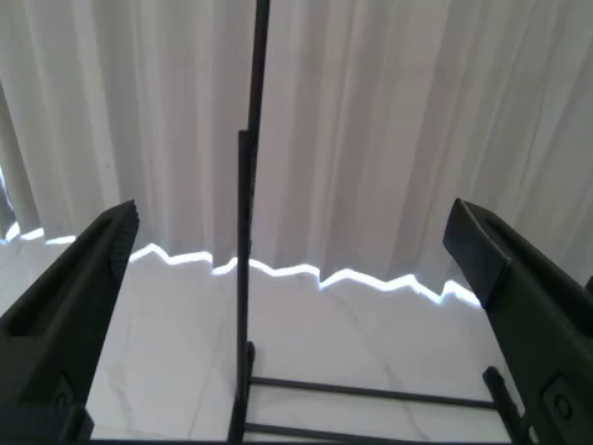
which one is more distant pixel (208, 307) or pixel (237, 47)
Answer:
Pixel (208, 307)
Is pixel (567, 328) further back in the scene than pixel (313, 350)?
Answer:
No
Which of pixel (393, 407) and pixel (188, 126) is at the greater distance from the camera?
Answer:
Pixel (188, 126)
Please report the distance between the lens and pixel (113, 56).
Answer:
119.6 cm
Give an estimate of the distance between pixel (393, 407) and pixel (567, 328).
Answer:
110.0 cm
